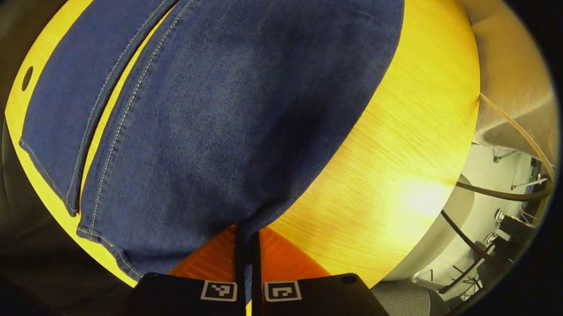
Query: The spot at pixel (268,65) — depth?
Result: Roughly 12.6 cm
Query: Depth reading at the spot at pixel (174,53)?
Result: Roughly 12.3 cm
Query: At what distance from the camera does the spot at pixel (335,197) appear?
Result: Roughly 14.2 cm
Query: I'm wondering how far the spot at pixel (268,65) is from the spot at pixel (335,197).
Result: Roughly 11.4 cm
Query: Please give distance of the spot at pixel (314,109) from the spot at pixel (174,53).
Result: Roughly 11.6 cm
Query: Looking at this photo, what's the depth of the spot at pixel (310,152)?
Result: Roughly 13.4 cm
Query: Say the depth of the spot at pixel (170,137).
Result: Roughly 12.9 cm
